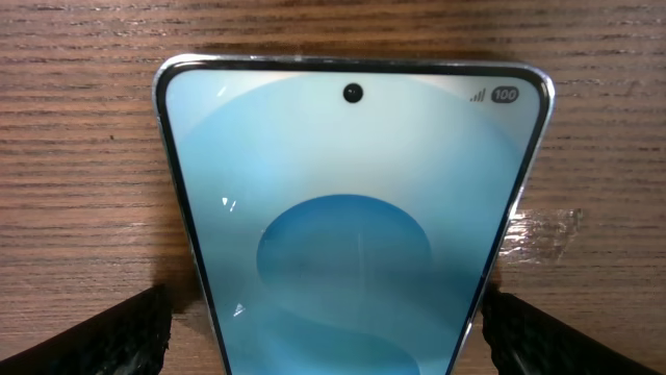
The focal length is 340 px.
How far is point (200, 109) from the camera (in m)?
0.06
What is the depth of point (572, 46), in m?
0.07
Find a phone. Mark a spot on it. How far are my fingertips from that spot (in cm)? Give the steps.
Where the fingertips would meet: at (330, 307), depth ≈ 9.5 cm
Phone: at (350, 161), depth ≈ 6.7 cm
Forward = object depth - fingertip depth = 6.7 - 9.5 = -2.8 cm
Right of the fingertips ≈ 0.4 cm
Down from the fingertips ≈ -3.9 cm
Straight-line distance = √(forward² + right² + down²) = √((-2.8)² + 0.4² + (-3.9)²) = 4.8 cm
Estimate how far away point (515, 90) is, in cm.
6.0
